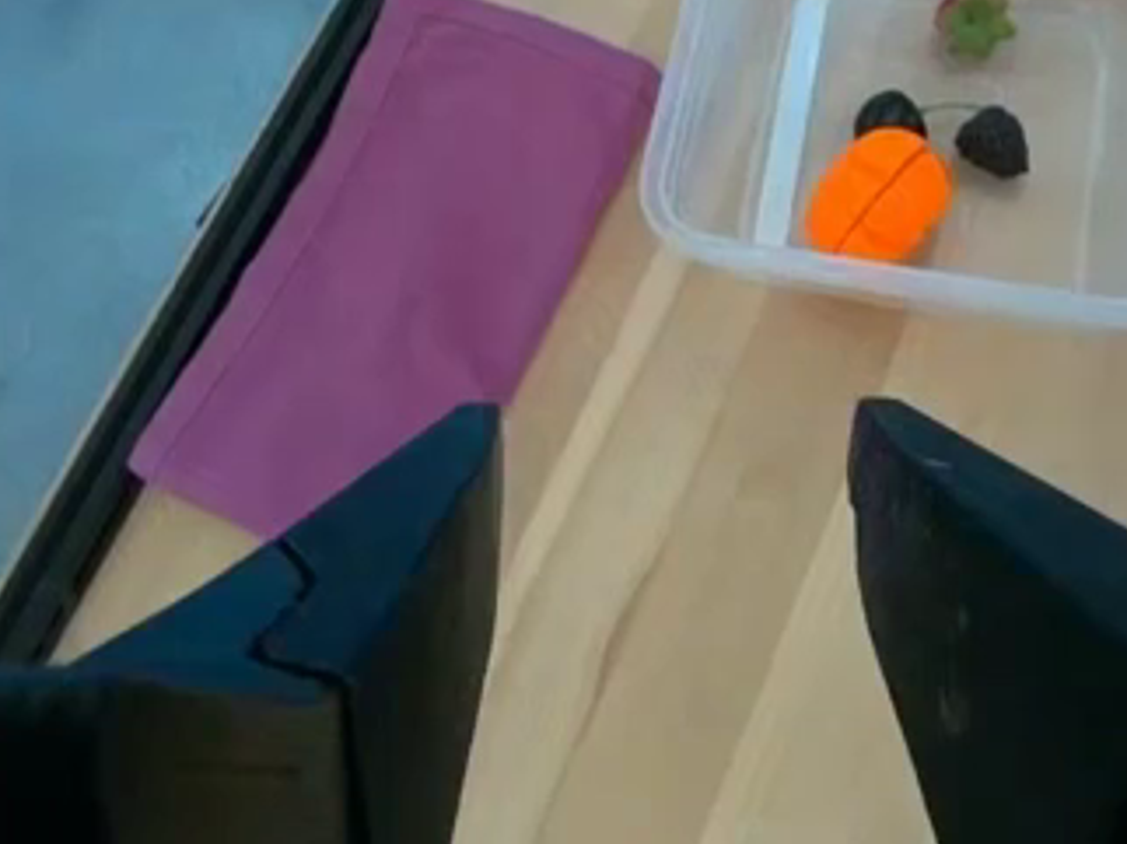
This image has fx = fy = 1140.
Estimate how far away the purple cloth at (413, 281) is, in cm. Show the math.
Real size: about 11.5 cm
Opposite edges: (285, 210), (536, 349)
Apparent size = sqrt((536 - 285)^2 + (349 - 210)^2) = 287 px
Distance = focal length * real size / apparent size = 1140 * 11.5 / 287 = 45.7 cm
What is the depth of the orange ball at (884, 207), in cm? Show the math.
Real size: about 3.9 cm
Opposite edges: (837, 160), (921, 244)
Apparent size = sqrt((921 - 837)^2 + (244 - 160)^2) = 119 px
Distance = focal length * real size / apparent size = 1140 * 3.9 / 119 = 37.4 cm
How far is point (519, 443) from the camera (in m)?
0.41
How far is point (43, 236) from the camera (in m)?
1.60
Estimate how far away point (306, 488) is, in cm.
39.6
